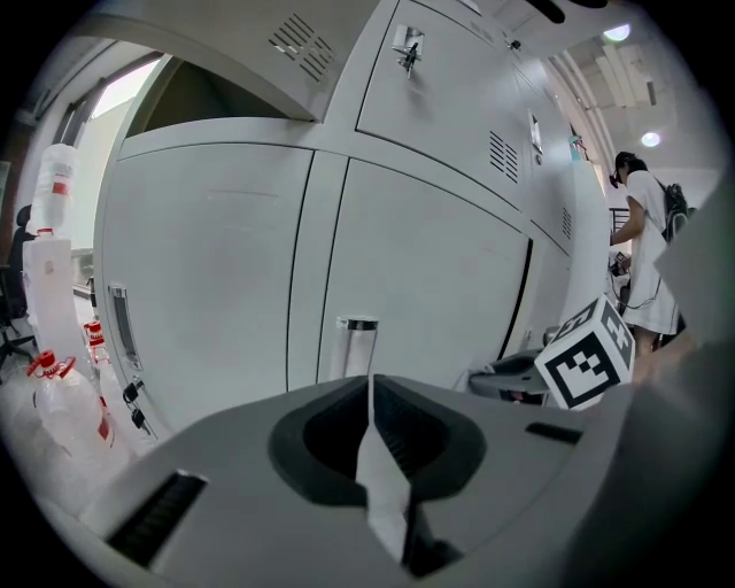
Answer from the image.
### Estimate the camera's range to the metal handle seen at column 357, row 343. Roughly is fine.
0.17m

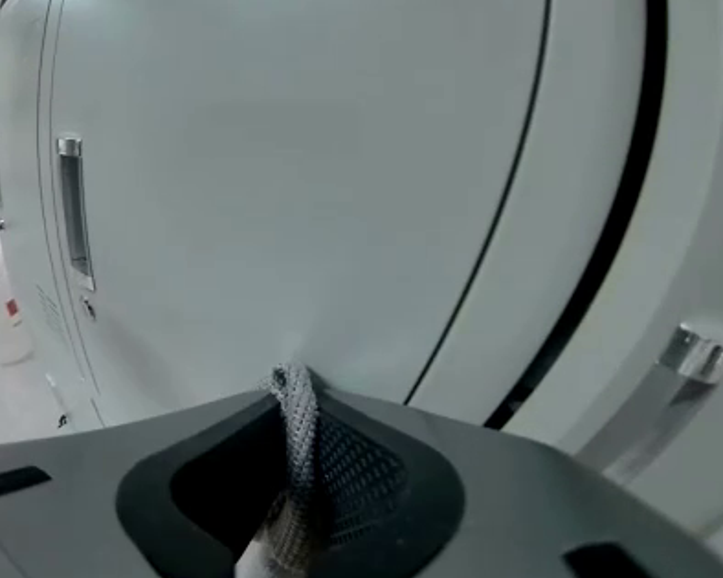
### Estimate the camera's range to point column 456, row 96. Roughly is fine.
0.06m

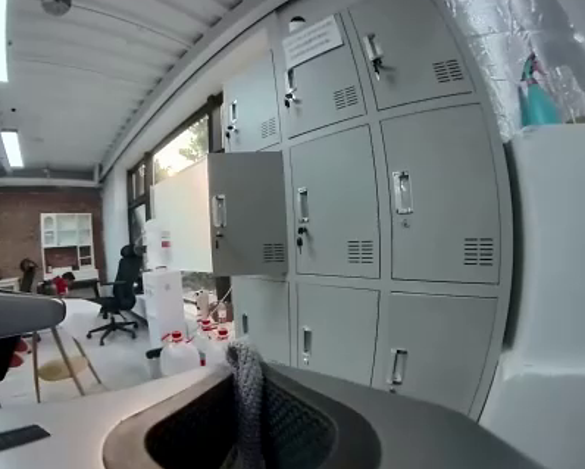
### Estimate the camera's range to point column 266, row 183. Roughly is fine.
0.74m

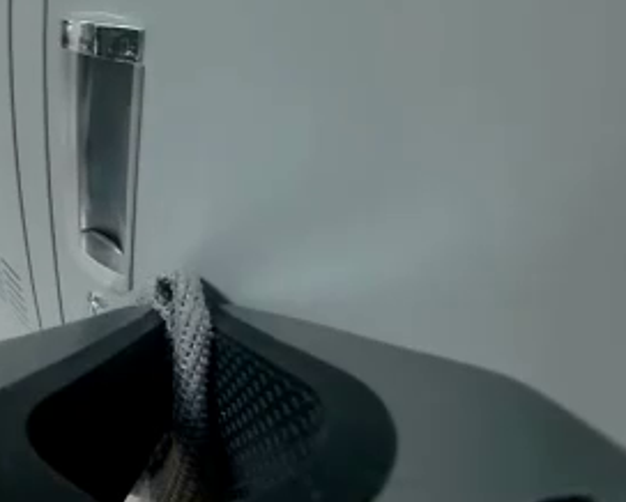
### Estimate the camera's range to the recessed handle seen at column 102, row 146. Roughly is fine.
0.10m

